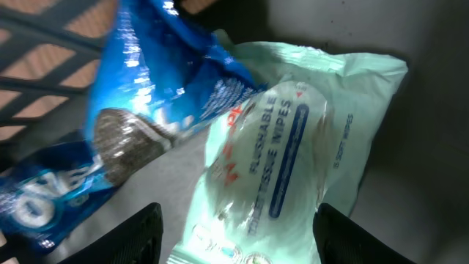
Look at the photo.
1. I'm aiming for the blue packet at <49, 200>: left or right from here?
left
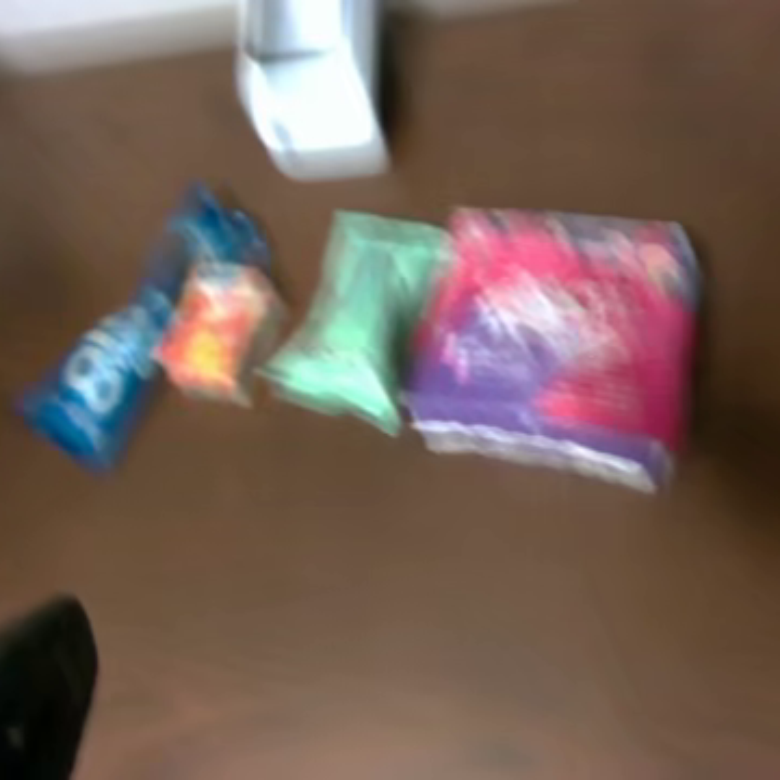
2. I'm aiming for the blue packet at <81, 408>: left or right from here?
left
